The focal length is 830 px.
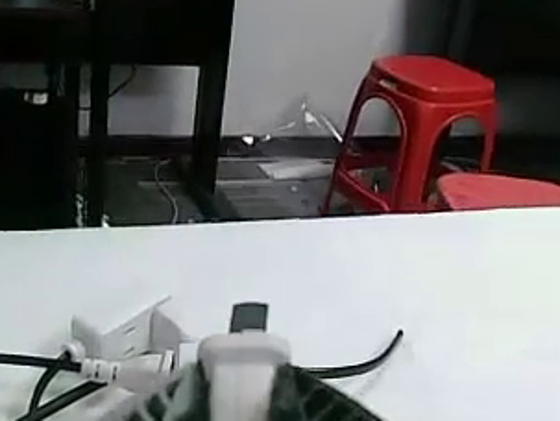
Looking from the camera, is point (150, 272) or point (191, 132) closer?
point (150, 272)

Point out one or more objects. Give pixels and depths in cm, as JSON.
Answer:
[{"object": "small plug", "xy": [124, 325], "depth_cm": 36.7}, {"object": "red stool", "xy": [416, 128], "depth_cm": 196.1}]

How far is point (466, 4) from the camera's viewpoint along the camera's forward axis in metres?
2.324

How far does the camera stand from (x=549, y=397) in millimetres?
397

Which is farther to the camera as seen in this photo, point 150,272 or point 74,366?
point 150,272

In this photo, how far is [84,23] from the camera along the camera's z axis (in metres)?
1.252

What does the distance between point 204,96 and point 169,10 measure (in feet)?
0.906

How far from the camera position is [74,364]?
34.7 cm

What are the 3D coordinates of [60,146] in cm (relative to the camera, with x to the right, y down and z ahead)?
(-41.6, -12.1, 157.4)

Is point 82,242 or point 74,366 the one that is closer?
point 74,366

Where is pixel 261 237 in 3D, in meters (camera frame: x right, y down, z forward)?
(-0.011, 0.016, 0.505)

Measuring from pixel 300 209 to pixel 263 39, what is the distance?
501mm

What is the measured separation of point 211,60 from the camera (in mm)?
1957

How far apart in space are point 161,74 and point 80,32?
902 mm

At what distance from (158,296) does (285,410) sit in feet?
0.922

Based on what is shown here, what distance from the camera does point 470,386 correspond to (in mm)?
397

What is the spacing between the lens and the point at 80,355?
35.6 cm

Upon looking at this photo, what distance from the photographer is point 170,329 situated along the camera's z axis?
14.78 inches
